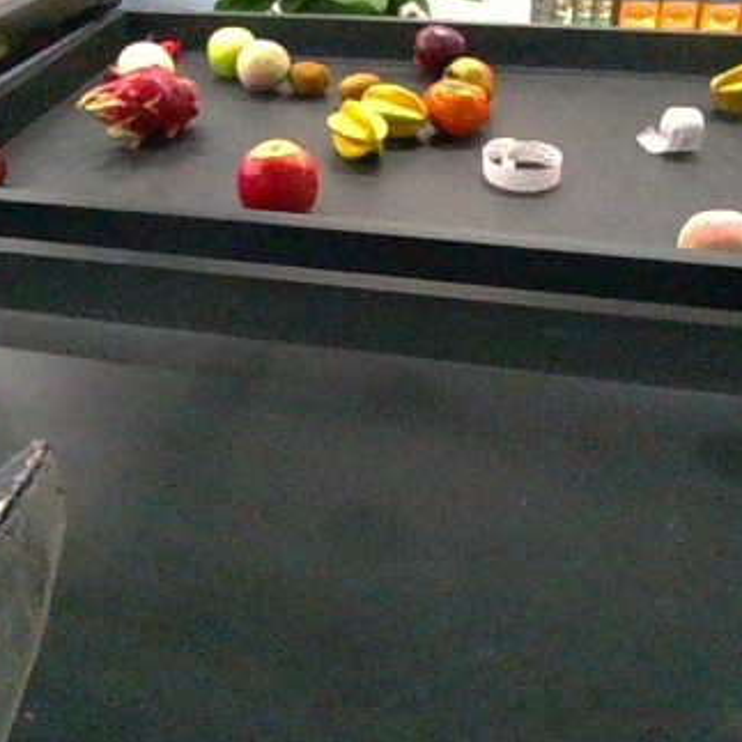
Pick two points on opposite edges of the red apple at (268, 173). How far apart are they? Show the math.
True span ≈ 9.3 cm
Edges: (237, 171), (317, 178)
Apparent span = √((317 - 237)² + (178 - 171)²) = 80 px
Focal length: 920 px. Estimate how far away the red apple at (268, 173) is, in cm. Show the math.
Depth = focal length · true span / apparent span = 920 · 9.3 / 80 = 107.0 cm
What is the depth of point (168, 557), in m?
0.644
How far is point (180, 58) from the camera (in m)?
1.600
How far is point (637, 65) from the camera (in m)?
1.500
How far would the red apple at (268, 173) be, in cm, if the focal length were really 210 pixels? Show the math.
Depth = focal length · true span / apparent span = 210 · 9.3 / 80 = 24.4 cm
